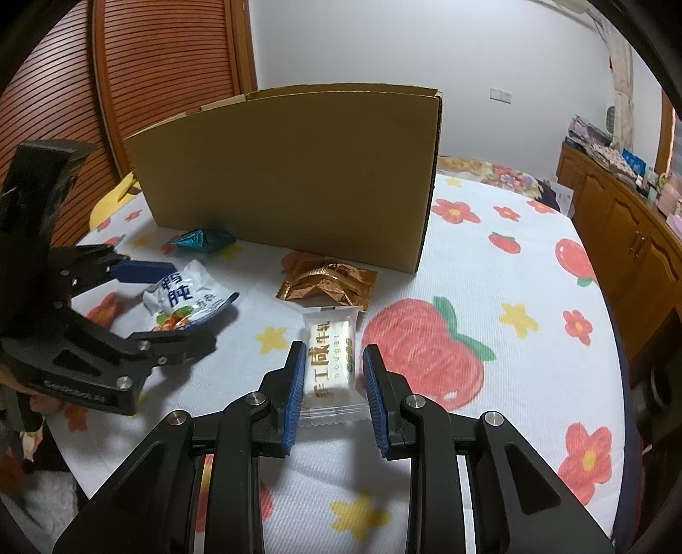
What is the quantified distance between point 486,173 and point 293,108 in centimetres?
121.6

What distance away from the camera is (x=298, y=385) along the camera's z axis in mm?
95

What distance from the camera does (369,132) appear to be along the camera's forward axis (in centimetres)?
12.5

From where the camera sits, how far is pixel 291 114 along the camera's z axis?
0.425 feet

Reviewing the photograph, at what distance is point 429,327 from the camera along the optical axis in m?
0.153

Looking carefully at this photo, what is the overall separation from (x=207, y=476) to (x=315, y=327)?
0.315ft

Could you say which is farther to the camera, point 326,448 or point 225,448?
point 326,448

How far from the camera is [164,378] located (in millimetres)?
131

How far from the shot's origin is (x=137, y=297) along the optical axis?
183 mm

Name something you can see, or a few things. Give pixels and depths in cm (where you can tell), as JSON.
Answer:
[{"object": "round table", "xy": [533, 277], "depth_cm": 17.7}, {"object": "cardboard box", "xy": [299, 171], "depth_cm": 15.9}, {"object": "slatted wooden door", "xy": [149, 85]}, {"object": "wooden cabinet", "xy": [631, 230]}, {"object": "white nougat packet", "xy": [330, 362], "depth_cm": 11.2}]

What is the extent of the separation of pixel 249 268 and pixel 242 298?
1.28 inches

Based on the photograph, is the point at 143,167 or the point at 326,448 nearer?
the point at 326,448

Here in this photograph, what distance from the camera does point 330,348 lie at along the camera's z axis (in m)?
0.117

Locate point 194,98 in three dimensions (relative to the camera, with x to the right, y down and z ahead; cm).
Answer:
(-58.1, -76.2, 77.2)

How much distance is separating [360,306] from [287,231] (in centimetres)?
9.6

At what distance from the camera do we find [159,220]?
262mm

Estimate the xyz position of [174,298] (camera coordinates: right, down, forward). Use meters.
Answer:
(-0.110, 0.011, 0.157)

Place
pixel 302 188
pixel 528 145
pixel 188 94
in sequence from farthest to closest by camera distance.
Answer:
pixel 528 145 > pixel 188 94 > pixel 302 188
